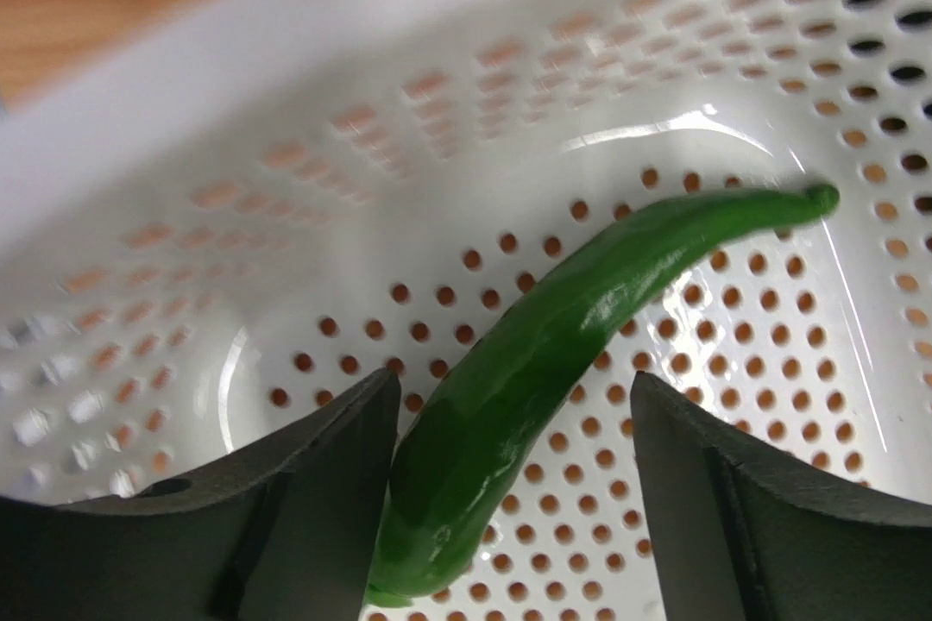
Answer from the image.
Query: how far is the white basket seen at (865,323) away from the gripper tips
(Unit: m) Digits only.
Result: 0.107
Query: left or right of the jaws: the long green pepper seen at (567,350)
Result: right
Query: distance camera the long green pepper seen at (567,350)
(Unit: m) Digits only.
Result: 0.134
